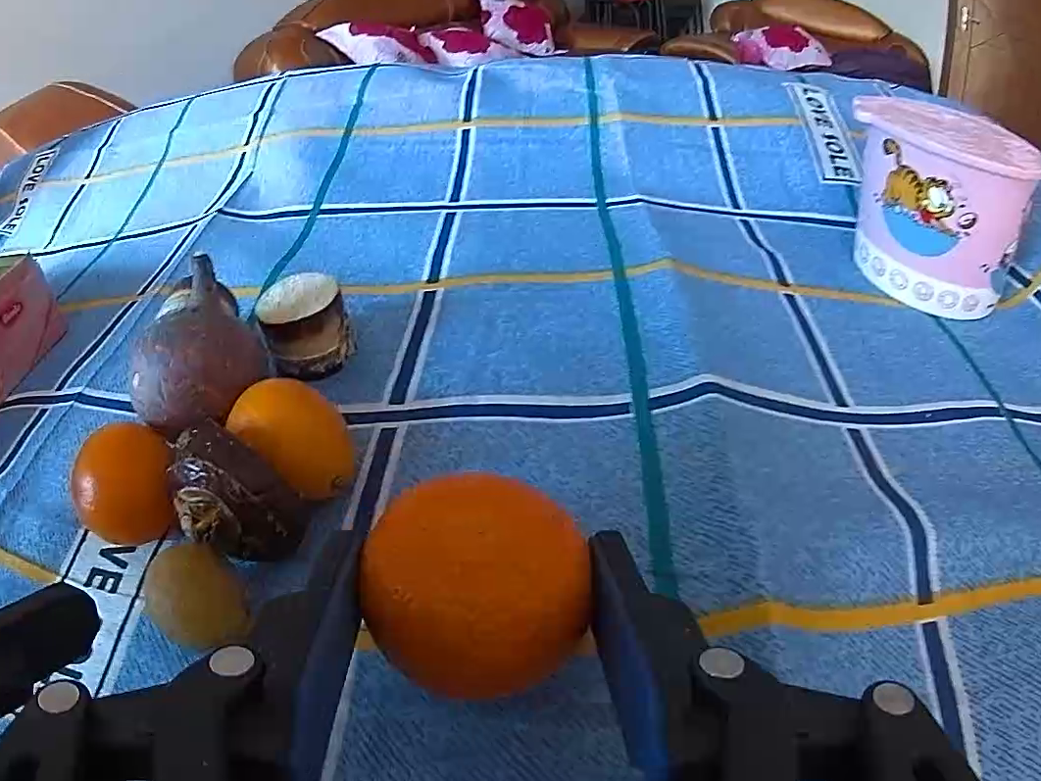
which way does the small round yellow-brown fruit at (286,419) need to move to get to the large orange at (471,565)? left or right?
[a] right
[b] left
a
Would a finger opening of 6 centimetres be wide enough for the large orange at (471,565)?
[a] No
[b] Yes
b
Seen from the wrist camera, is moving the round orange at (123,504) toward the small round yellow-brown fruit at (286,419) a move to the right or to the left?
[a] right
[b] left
a
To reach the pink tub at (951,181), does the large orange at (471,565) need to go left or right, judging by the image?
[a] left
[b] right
b
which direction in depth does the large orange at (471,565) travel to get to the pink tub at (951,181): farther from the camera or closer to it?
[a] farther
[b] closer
a
